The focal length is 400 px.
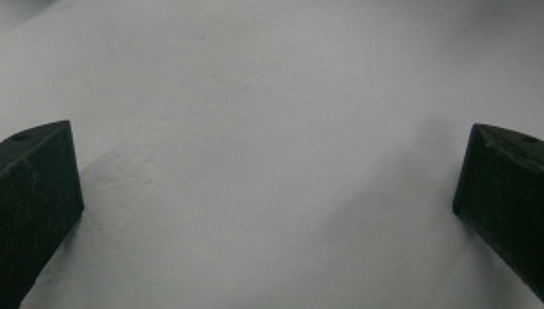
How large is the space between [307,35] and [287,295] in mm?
75

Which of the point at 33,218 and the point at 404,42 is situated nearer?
the point at 33,218

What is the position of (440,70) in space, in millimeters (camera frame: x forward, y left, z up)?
(121, -50, 25)

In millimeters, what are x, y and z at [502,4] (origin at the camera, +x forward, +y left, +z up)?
(133, -75, 49)

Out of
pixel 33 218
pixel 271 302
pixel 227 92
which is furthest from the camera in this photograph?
pixel 227 92

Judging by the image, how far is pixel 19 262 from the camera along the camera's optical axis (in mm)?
65

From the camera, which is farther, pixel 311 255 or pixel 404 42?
pixel 404 42

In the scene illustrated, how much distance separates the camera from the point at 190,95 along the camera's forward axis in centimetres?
10.9

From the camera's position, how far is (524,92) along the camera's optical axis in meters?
0.121

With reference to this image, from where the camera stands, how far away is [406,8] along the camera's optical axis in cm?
12.9

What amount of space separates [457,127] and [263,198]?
59mm

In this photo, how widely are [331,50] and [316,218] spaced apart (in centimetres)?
5.2

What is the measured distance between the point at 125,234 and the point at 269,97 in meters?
0.053

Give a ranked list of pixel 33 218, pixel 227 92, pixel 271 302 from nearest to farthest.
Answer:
pixel 33 218 → pixel 271 302 → pixel 227 92

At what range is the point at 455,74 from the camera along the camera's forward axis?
121 mm

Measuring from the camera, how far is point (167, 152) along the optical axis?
0.101 metres

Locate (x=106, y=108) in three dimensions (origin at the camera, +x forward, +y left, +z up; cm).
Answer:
(10.4, 4.5, 1.2)

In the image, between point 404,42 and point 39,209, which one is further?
point 404,42

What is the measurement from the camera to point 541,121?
11.8 centimetres

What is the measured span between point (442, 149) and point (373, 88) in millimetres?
25

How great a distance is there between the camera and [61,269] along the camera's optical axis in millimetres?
87

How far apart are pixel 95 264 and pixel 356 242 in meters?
0.062

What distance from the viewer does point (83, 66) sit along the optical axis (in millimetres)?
108
